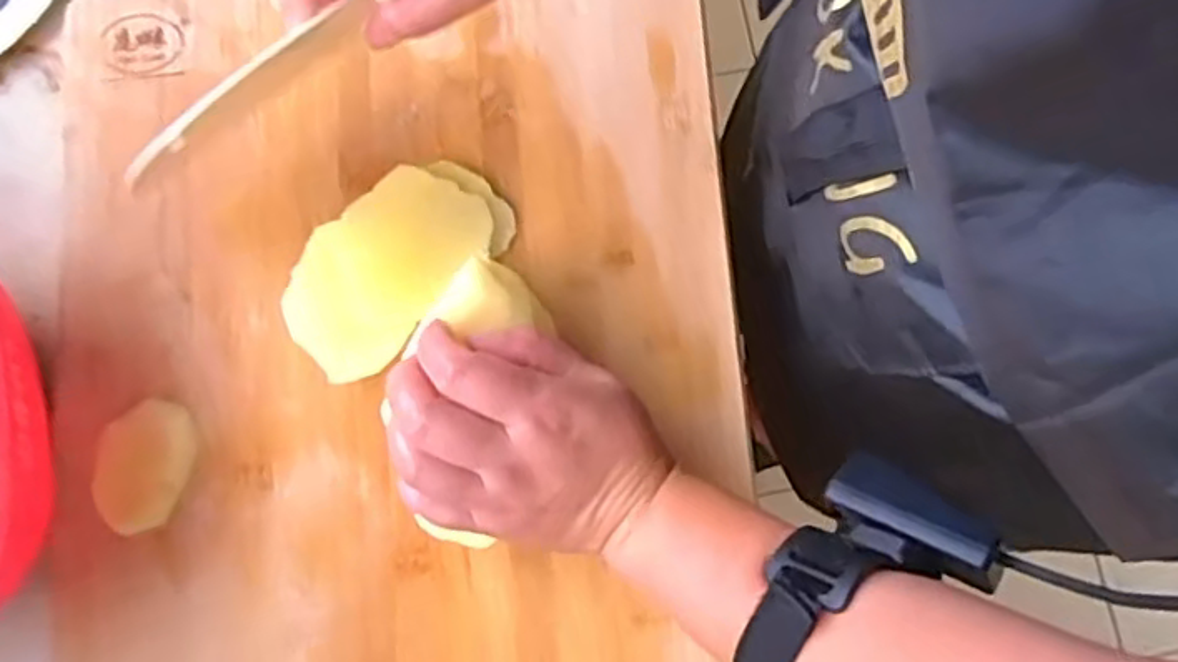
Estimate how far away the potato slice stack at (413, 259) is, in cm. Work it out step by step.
Edge pixels: (299, 347), (477, 174)
True size ≈ 12.2 cm
Size in pixels = √((477 − 299)² + (347 − 174)²) = 248 px
Focal length ≈ 940 px
Distance = focal length × true size ÷ size in pixels = 940 × 12.2 ÷ 248 = 46.2 cm
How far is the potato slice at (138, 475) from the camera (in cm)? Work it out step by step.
Edge pixels: (145, 398), (145, 531)
True size ≈ 6.4 cm
Size in pixels = 531 − 398 = 133 px
Distance = focal length × true size ÷ size in pixels = 940 × 6.4 ÷ 133 = 45.2 cm
